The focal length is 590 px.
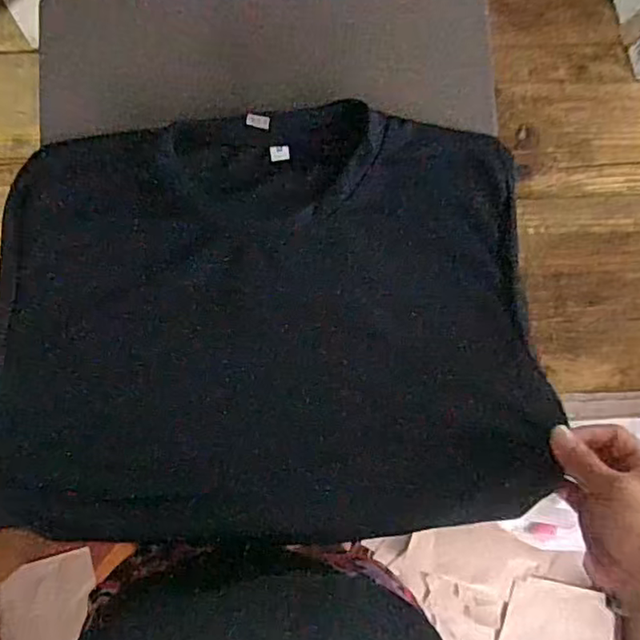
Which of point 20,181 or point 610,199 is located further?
point 610,199

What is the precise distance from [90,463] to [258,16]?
0.418 metres

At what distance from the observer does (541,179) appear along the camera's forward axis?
2.234 ft

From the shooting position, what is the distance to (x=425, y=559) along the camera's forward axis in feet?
4.356

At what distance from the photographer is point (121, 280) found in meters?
0.481

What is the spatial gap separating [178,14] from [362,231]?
25.5cm

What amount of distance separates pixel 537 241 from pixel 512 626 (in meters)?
1.043

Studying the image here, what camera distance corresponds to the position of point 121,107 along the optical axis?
19.05 inches

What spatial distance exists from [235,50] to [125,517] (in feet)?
1.365

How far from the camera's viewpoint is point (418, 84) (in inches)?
21.03

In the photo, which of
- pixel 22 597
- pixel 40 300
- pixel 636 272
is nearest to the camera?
pixel 40 300

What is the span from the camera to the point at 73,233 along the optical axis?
0.467m

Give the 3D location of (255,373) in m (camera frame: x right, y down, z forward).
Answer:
(-0.059, 0.049, 0.528)

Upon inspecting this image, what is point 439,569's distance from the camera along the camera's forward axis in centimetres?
133.4

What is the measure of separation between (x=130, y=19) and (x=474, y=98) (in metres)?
0.309

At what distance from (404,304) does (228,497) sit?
0.232 m

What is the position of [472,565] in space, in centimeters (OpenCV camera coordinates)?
(33.2, 54.6, 133.3)

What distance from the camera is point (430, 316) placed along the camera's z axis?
20.77 inches

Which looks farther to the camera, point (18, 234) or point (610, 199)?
point (610, 199)

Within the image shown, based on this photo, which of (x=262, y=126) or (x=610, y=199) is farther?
(x=610, y=199)

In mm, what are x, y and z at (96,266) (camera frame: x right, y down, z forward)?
(-185, -44, 472)

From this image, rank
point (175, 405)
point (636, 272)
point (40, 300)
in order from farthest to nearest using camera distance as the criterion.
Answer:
point (636, 272) → point (175, 405) → point (40, 300)

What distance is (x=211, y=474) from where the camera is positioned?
518 millimetres
